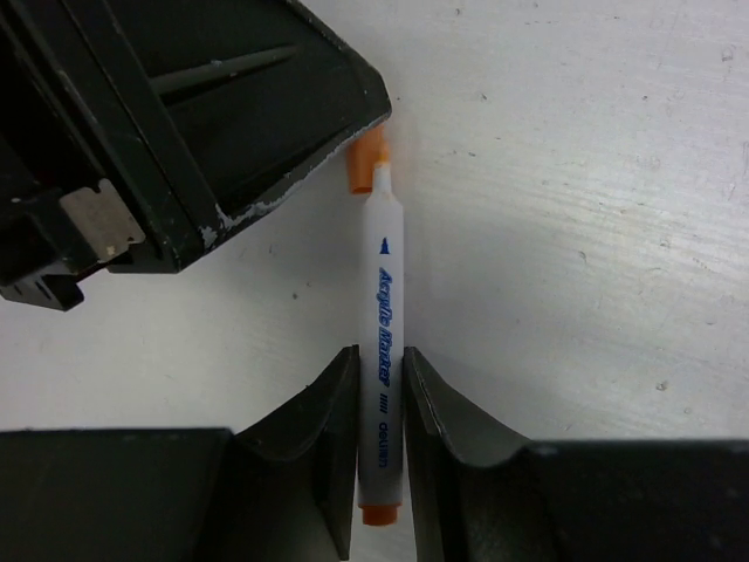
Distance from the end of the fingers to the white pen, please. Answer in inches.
0.5 inches

